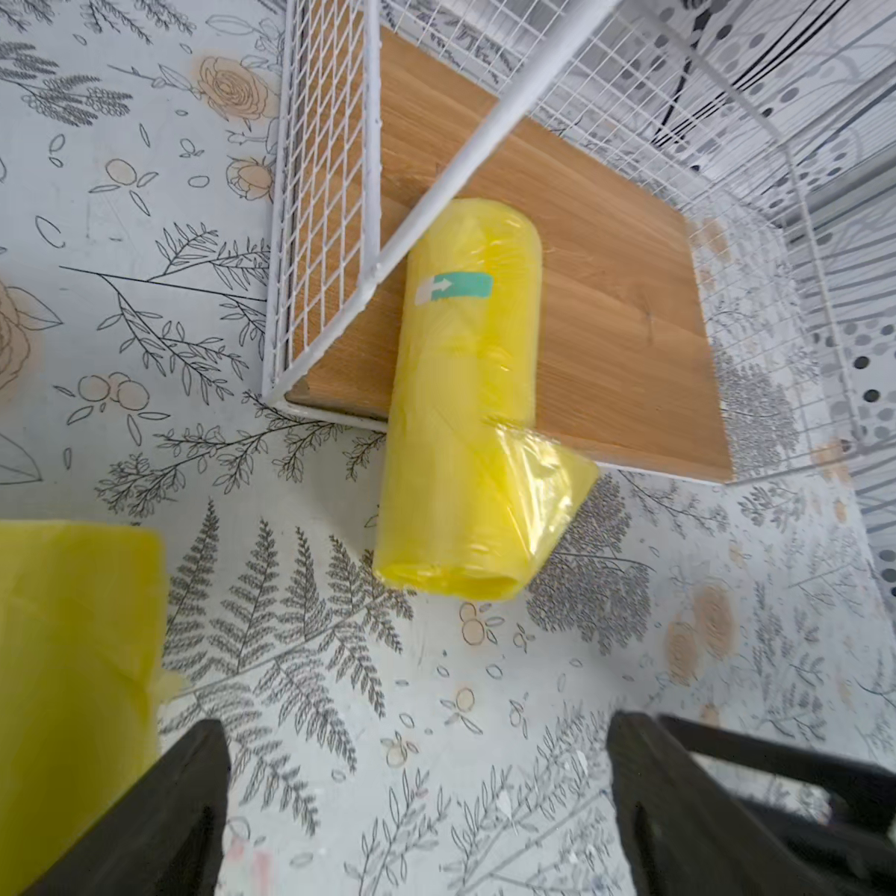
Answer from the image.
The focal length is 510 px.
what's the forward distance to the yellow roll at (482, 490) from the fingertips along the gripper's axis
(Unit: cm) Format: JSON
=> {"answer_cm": 7.0}
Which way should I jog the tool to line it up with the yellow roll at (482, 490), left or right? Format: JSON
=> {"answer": "right"}
